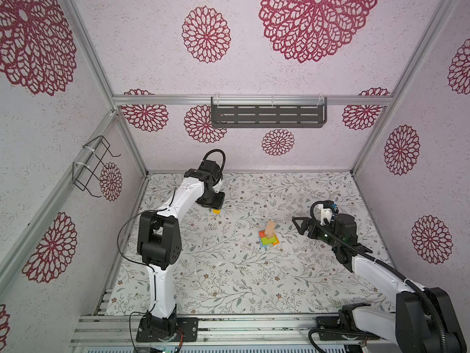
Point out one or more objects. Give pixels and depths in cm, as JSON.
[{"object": "natural wood long block", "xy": [269, 231], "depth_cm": 89.0}, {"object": "green wood block", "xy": [265, 241], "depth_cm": 94.7}]
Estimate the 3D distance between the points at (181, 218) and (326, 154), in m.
0.934
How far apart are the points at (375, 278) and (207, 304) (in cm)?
55.9
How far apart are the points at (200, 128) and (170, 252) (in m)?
0.708
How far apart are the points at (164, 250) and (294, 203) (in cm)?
73.0
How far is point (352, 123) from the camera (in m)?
1.065
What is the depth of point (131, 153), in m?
1.139
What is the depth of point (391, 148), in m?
0.996
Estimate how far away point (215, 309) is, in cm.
80.1
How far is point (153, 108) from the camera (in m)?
0.995
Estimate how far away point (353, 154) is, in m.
1.199
